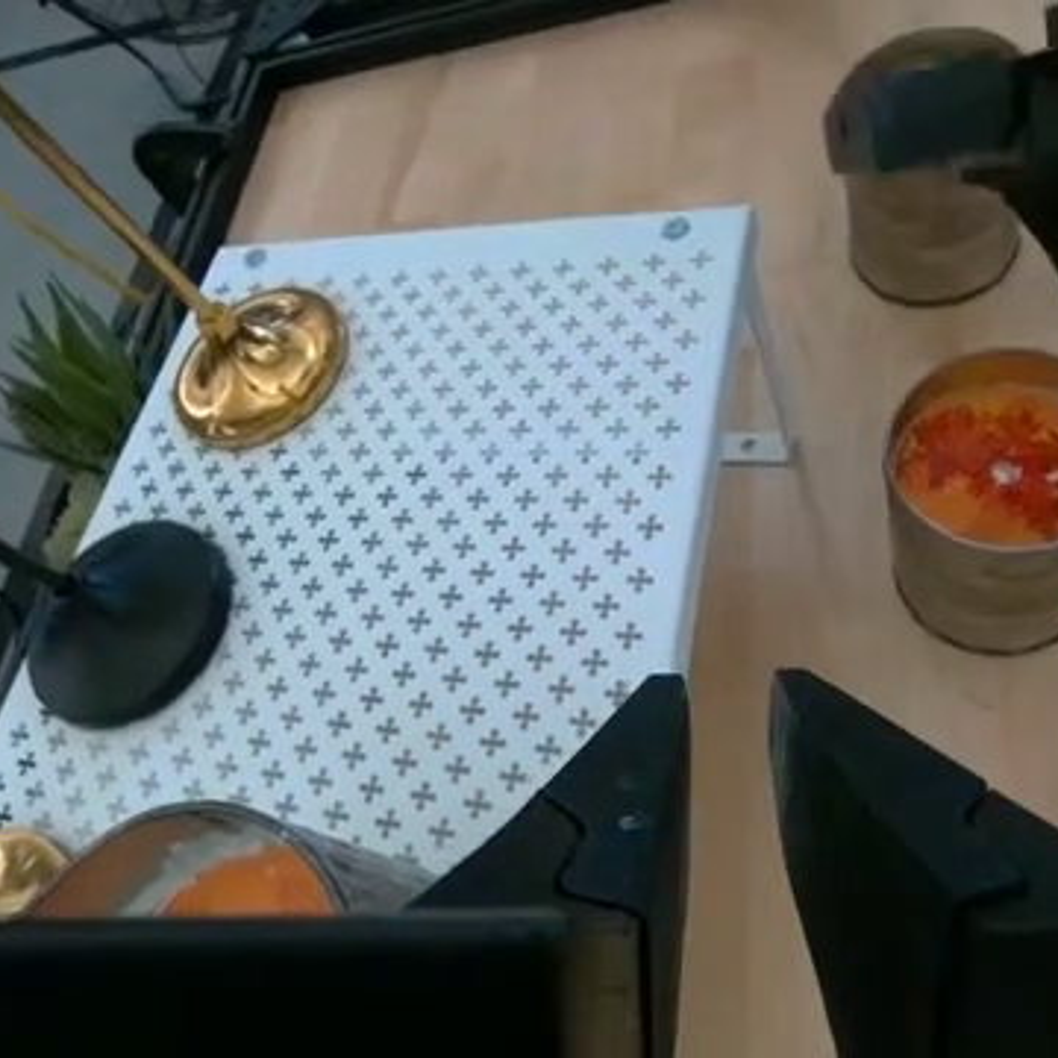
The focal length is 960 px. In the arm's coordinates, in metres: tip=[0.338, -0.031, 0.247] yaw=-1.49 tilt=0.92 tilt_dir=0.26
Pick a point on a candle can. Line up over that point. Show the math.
Candle can: pixel (997, 592)
Spot straight below the gripper: (842, 972)
Error right in the image ≈ 0.065 m
Error up in the image ≈ 0.104 m
Image right, in the arm's axes = (cos(yaw), sin(yaw)) = (cos(-1.49), sin(-1.49)) = (0.081, -0.997)
Image up, in the arm's axes = (-sin(yaw), cos(yaw)) = (0.997, 0.081)
Move = error right · image right + error up · image up = 0.065 · (0.081, -0.997) + 0.104 · (0.997, 0.081) = (0.109, -0.056) m
Target = tip + move = (0.338, -0.031) + (0.109, -0.056) = (0.447, -0.087) m
Length of the move = √(0.109² + (-0.056)²) = 0.123 m
Already lined up (within 0.02 m)? 0.123 ≥ 0.02, so no
